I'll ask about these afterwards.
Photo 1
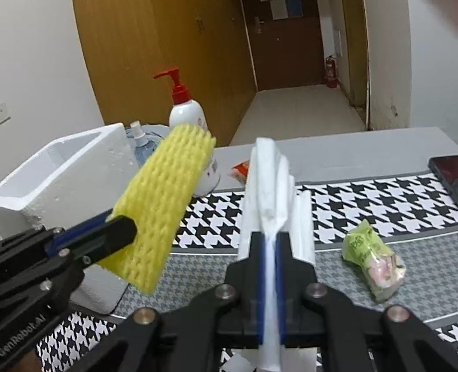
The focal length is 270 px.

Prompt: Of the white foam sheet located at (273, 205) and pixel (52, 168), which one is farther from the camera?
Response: pixel (52, 168)

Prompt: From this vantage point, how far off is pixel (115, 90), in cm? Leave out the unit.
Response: 148.3

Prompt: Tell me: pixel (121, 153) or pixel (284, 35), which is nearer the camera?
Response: pixel (121, 153)

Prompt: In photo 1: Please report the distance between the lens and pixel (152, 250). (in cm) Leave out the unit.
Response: 15.6

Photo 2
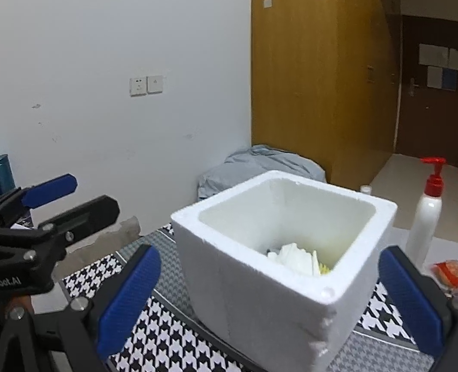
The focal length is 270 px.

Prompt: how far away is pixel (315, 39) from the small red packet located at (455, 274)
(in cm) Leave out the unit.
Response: 134.6

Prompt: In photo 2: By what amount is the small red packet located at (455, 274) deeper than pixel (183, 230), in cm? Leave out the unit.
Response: 3.7

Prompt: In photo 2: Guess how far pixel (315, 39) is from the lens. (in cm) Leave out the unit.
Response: 122.7

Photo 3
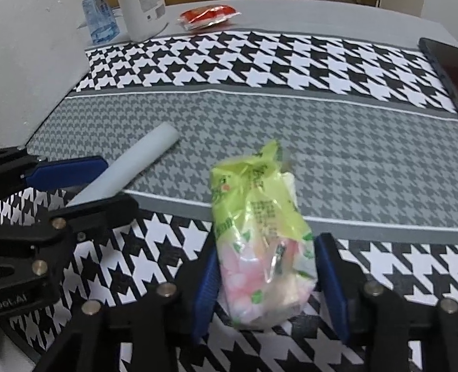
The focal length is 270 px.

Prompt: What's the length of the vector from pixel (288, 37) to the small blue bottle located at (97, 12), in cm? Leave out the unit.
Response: 30.9

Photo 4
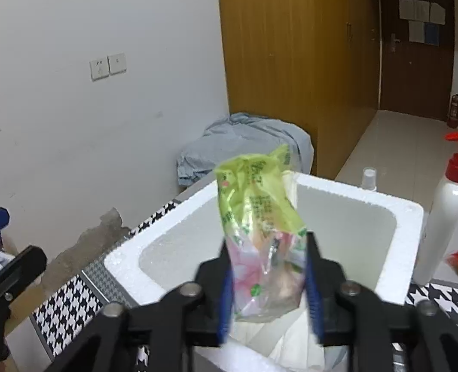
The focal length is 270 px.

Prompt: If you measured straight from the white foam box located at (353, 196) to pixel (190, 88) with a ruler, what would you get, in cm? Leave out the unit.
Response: 131.0

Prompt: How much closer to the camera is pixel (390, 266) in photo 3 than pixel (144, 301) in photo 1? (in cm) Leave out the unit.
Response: 16.4

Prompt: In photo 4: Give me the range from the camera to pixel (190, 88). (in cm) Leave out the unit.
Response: 135.0

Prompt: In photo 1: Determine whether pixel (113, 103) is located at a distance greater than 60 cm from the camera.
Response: yes

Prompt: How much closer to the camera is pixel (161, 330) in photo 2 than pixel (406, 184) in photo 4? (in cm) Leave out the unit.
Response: 135.1

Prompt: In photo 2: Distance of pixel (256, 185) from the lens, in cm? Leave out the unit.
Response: 32.4

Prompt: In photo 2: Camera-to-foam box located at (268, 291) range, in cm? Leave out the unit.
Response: 18.1

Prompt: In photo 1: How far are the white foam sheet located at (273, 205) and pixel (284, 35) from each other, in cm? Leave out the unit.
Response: 379.9

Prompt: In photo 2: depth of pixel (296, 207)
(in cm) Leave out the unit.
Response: 34.1

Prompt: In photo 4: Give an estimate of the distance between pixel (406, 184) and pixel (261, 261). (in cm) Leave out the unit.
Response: 203.2

